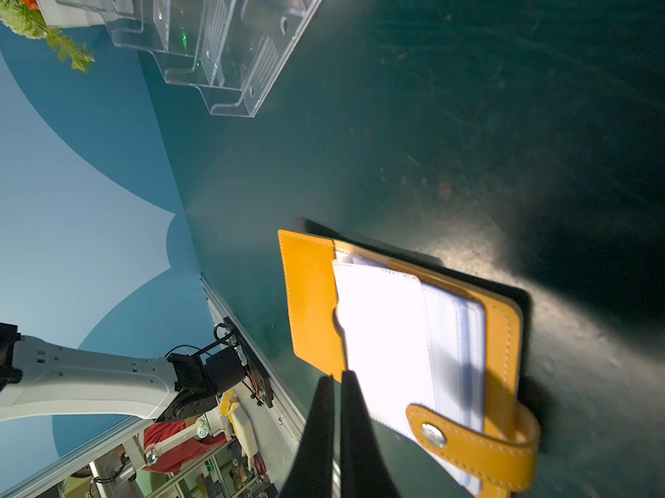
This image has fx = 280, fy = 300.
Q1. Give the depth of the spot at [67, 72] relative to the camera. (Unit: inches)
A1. 19.7

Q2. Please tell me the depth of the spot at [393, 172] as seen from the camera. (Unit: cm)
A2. 12.2

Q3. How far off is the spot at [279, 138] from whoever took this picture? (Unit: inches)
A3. 7.5

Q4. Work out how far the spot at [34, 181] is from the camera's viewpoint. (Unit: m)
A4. 0.521

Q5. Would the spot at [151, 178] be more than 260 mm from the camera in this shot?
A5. yep

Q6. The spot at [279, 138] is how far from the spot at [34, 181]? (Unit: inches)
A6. 24.9

